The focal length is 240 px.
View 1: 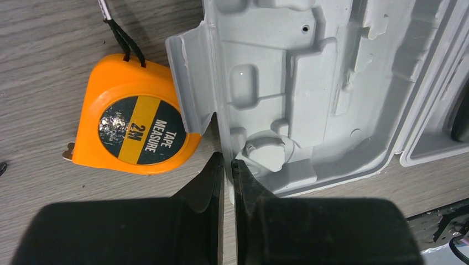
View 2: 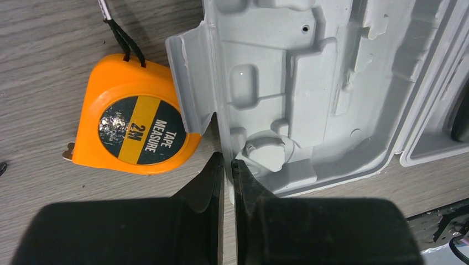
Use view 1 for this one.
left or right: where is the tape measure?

Left.

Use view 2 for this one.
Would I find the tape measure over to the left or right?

Left.

